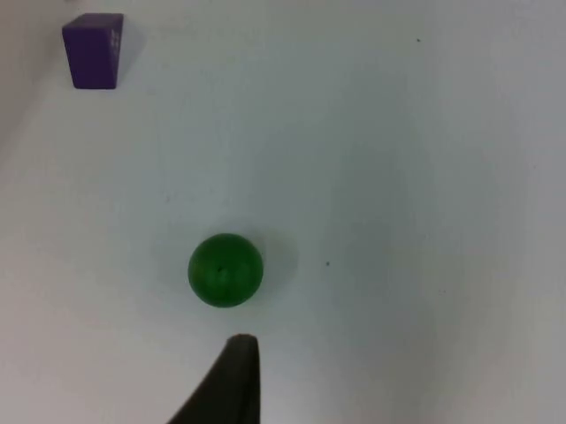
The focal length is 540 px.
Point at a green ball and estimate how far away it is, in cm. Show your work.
Location: (225, 270)
Edge pixels: (187, 270), (263, 270)
Span in pixels = 263 - 187 = 76 px
Physical span ≈ 4.4 cm
Depth = focal length * physical span / span in pixels = 540 * 4.4 / 76 = 31.3 cm
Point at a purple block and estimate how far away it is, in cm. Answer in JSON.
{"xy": [94, 50], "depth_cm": 36.0}
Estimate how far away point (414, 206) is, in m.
0.352
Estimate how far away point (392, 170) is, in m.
0.358
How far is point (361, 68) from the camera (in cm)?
37.5
